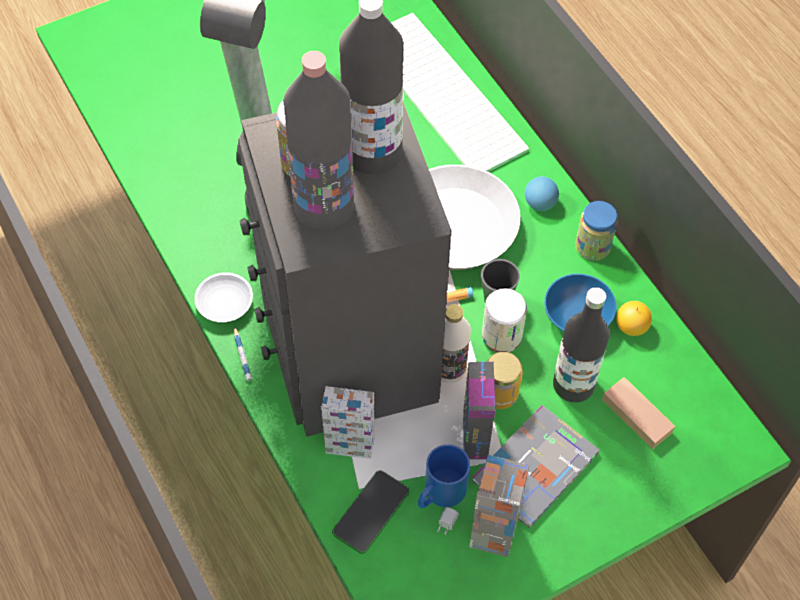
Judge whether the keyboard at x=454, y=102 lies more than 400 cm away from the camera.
no
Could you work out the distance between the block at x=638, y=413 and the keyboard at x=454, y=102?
78 cm
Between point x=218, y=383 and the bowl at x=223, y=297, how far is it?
67 cm
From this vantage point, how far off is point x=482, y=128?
265 cm
